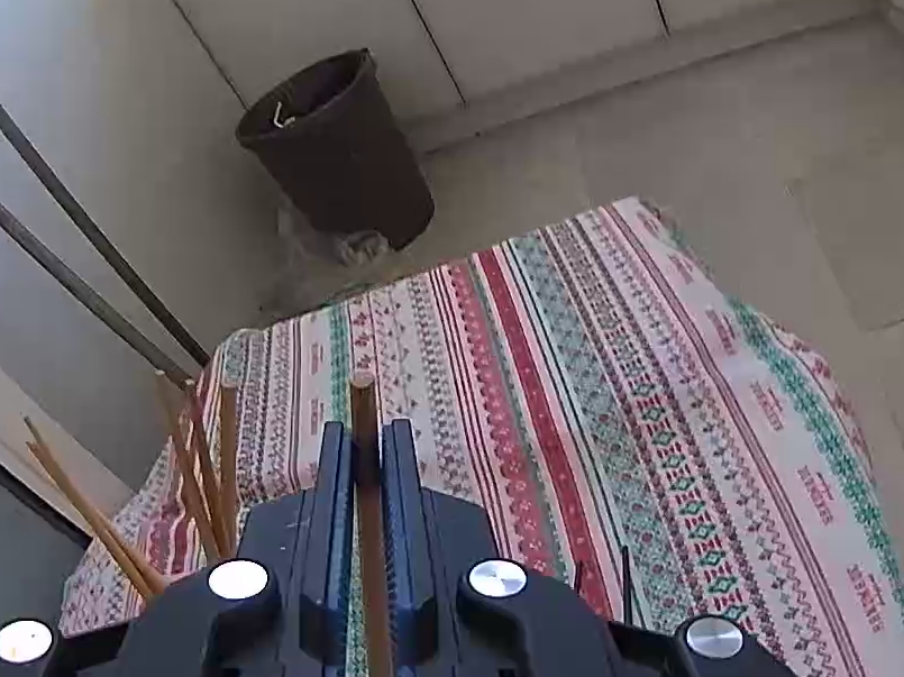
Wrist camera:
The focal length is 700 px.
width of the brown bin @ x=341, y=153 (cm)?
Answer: About 21.3cm
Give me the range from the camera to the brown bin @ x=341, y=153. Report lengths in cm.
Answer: About 104.8cm
